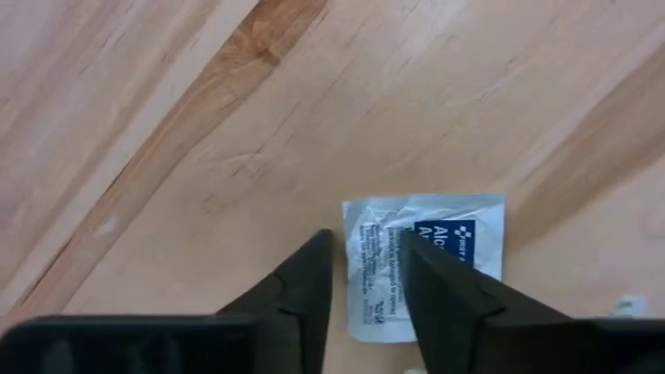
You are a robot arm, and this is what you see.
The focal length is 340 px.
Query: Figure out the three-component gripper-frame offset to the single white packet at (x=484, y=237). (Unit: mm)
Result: 29 mm to the right, 14 mm up, 19 mm back
